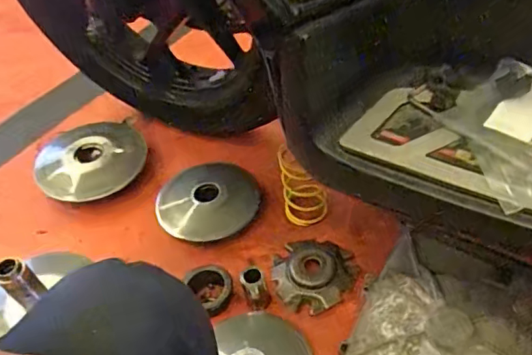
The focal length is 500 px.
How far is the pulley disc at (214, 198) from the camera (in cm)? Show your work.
Opposite edges: (155, 202), (261, 202)
Physical size ≈ 16.3 cm
Size in pixels = 261 - 155 = 106 px
Distance = focal length × physical size / size in pixels = 500 × 16.3 / 106 = 76.9 cm
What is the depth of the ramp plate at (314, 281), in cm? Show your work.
Opposite edges: (271, 271), (358, 271)
Physical size ≈ 12.2 cm
Size in pixels = 358 - 271 = 87 px
Distance = focal length × physical size / size in pixels = 500 × 12.2 / 87 = 70.1 cm
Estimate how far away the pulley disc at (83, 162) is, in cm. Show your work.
Opposite edges: (35, 181), (146, 143)
Physical size ≈ 19.6 cm
Size in pixels = √((146 - 35)² + (181 - 143)²) = 117 px
Distance = focal length × physical size / size in pixels = 500 × 19.6 / 117 = 83.8 cm
